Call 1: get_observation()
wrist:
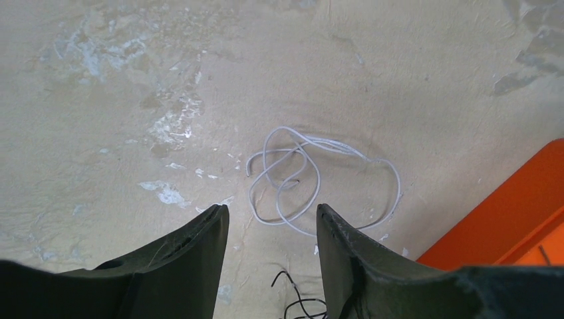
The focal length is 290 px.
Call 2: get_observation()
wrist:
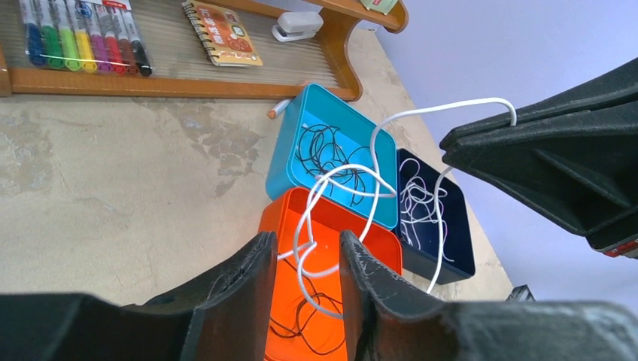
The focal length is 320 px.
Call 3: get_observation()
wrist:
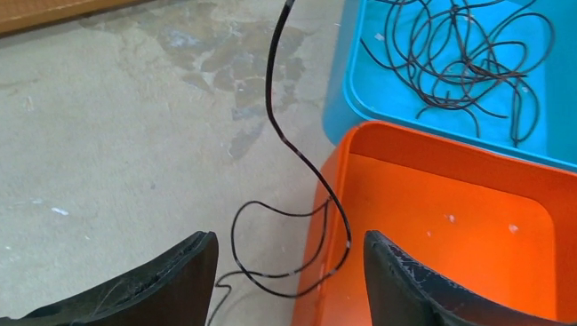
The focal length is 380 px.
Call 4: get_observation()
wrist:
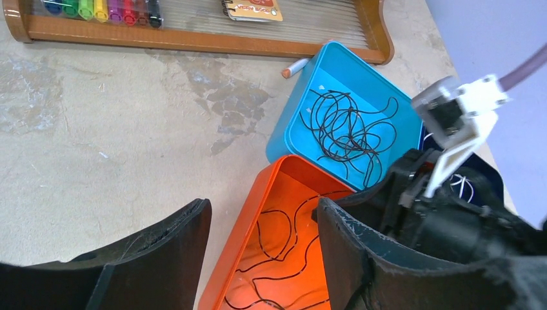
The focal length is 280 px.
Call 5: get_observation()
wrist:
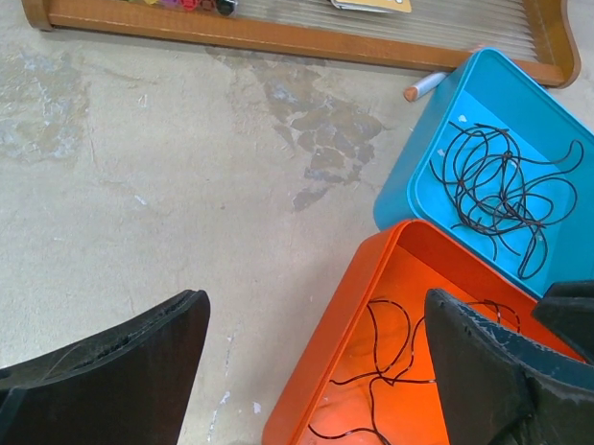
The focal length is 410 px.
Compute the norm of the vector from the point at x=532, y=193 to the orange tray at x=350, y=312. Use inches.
10.1 in
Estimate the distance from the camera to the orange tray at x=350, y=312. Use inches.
10.1 in
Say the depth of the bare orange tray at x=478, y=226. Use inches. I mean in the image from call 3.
10.4 in
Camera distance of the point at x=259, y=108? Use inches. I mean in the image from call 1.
8.5 in
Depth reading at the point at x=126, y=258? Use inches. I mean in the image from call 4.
2.7 in
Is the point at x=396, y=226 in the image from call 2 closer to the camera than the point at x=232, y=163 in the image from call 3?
no
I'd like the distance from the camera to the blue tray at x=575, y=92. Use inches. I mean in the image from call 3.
10.9 in
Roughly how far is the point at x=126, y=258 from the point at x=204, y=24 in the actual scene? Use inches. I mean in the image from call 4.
13.5 in
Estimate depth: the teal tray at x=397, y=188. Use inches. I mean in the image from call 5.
12.0 in
